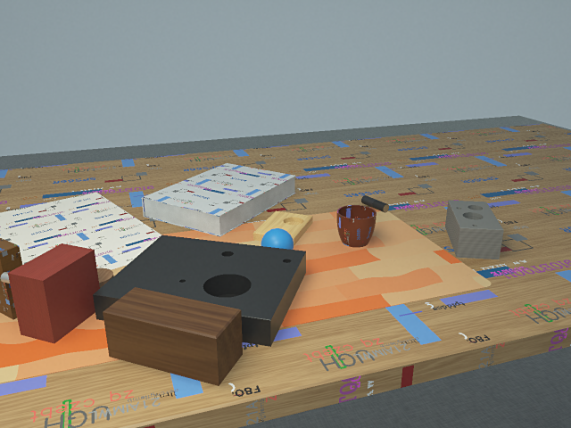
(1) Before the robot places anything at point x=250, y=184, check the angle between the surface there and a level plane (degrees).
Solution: 0°
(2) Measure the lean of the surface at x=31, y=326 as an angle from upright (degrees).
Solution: 0°
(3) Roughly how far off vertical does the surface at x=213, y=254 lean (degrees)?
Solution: 90°
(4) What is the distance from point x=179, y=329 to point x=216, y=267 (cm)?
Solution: 15.6 cm
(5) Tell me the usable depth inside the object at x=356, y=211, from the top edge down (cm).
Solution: 3.6 cm
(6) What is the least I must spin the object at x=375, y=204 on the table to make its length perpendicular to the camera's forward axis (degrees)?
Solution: 54°
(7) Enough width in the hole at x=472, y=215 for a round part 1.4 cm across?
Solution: yes
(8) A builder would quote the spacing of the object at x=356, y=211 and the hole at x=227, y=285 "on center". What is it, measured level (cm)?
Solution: 23.9 cm
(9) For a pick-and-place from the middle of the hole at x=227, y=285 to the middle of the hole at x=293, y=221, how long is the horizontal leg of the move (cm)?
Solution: 23.8 cm
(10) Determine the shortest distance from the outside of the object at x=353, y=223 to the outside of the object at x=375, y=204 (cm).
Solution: 9.7 cm
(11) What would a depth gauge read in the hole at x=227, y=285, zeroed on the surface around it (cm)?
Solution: 2.6 cm
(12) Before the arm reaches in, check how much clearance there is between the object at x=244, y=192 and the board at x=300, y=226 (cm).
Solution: 2.9 cm
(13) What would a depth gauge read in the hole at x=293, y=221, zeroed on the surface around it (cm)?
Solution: 0.7 cm
